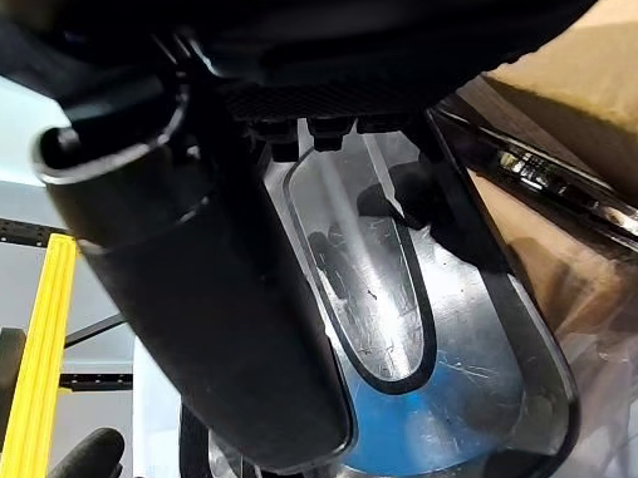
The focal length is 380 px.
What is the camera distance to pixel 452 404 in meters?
0.17

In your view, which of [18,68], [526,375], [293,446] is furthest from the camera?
[526,375]

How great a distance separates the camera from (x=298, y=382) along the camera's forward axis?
0.239ft

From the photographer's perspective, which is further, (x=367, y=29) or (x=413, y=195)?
(x=413, y=195)

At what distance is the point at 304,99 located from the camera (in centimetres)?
6.2

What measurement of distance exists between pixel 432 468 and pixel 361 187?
0.514 feet

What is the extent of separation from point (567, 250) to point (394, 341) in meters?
0.09

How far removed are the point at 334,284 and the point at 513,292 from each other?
0.359 ft

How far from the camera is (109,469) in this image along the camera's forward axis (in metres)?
0.16

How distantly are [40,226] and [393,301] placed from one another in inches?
33.79

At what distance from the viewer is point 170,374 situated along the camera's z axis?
0.215ft

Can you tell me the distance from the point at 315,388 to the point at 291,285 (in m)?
0.03

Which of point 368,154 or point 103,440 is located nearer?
point 103,440

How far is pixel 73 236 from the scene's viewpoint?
5.1cm

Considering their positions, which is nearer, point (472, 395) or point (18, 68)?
point (18, 68)

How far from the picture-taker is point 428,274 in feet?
0.62

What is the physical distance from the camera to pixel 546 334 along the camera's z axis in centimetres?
14.2

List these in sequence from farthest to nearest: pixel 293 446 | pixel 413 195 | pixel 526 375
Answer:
pixel 413 195
pixel 526 375
pixel 293 446

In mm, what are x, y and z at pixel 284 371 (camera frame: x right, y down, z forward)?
(-7, 25, 71)

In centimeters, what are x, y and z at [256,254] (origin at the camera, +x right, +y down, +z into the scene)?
(-1.0, 0.2, 6.0)

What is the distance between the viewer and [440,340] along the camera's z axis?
178mm

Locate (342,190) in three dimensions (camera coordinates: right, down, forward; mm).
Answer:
(16, -33, 257)
